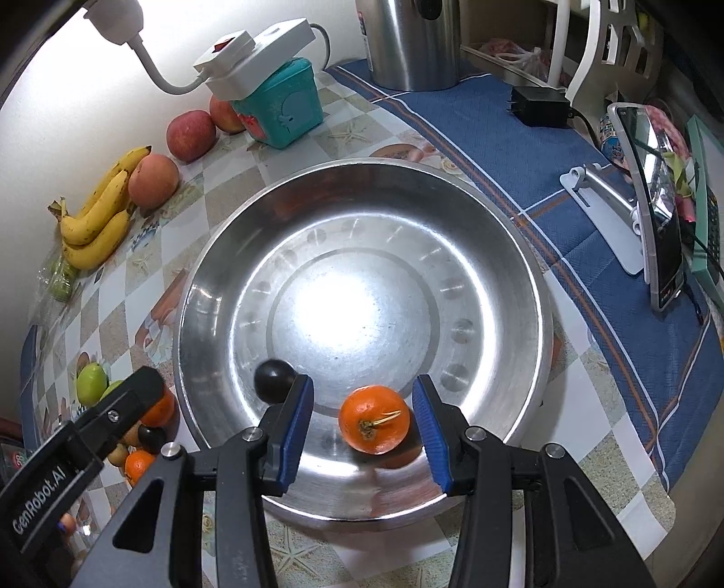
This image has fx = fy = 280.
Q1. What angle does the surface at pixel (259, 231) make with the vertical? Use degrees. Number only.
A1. 37

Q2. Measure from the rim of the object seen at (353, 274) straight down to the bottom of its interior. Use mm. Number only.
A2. 32

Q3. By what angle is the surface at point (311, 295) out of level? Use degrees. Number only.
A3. 1

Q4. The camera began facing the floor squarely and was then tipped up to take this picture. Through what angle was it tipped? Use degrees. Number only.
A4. 24

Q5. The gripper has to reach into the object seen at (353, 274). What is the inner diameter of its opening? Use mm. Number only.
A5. 222

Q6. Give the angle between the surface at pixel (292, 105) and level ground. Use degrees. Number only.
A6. 87

